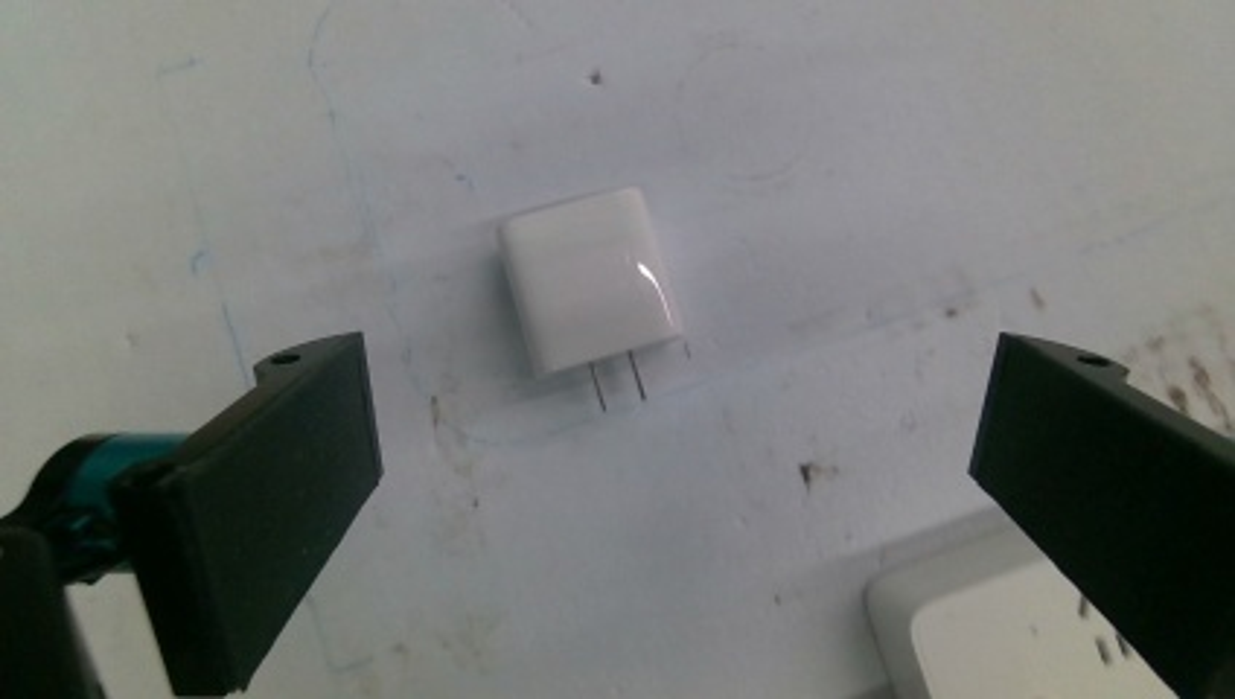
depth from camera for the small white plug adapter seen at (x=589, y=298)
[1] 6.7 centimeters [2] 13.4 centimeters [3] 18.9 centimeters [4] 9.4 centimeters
3
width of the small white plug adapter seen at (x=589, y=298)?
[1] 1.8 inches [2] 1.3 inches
1
